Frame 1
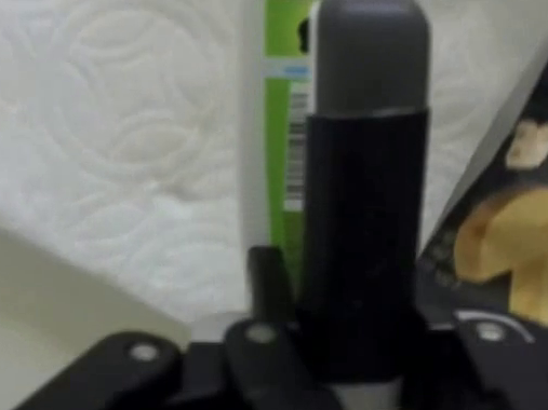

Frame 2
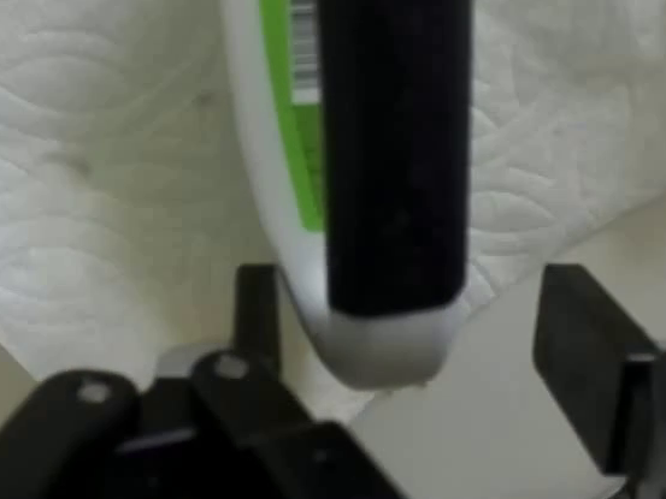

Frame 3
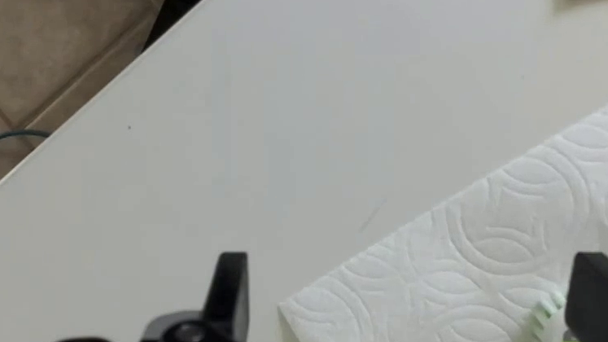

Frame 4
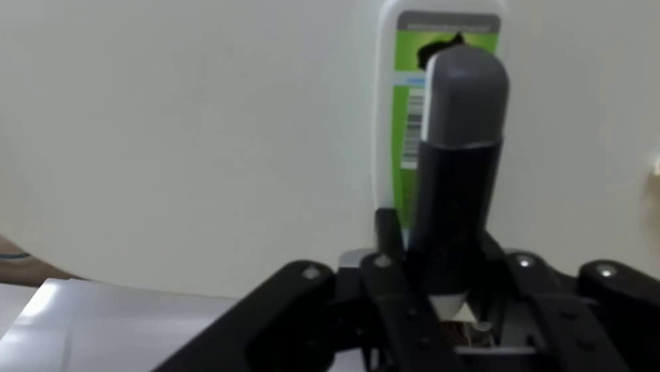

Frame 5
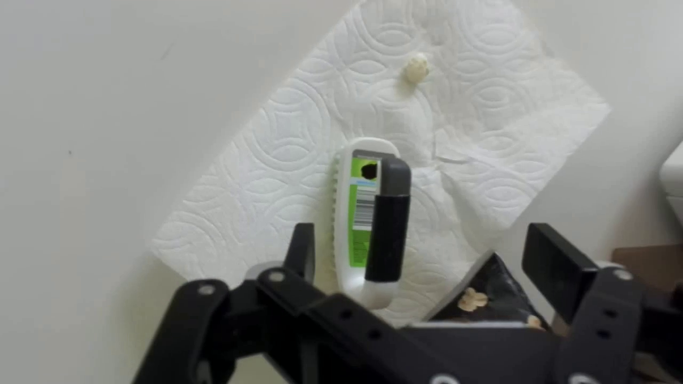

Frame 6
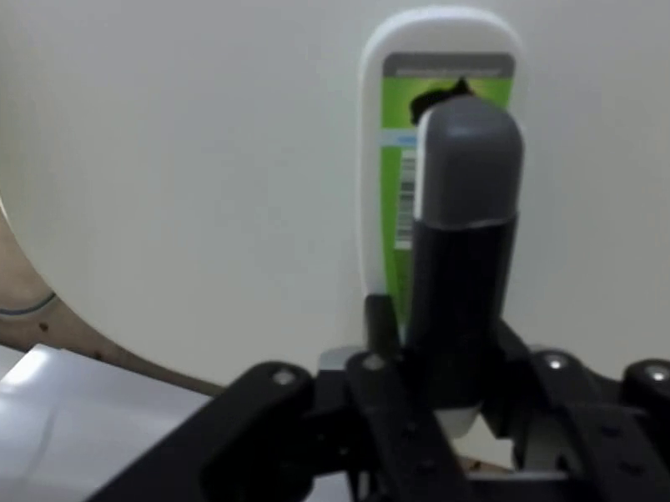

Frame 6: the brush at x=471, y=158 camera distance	12.2 centimetres
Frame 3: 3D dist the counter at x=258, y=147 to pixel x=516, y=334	14.3 centimetres
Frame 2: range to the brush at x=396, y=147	11.3 centimetres
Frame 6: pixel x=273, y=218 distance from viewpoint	20.0 centimetres
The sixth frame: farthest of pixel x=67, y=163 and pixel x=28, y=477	Pixel x=28, y=477
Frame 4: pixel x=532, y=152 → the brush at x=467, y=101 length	8.9 centimetres
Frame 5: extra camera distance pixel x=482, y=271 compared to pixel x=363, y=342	22.0 centimetres
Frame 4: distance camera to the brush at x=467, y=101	12.0 centimetres
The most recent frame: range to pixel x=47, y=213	20.9 centimetres
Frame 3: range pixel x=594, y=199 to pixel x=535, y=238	2.9 centimetres
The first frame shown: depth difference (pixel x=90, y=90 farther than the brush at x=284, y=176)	7.6 centimetres
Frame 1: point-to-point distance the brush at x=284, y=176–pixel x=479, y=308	12.5 centimetres
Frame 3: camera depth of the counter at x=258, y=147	25.7 centimetres
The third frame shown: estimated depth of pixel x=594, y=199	25.6 centimetres
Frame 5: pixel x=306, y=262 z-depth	12.8 centimetres
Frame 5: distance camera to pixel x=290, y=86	25.3 centimetres
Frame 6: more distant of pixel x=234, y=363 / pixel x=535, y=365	Pixel x=234, y=363
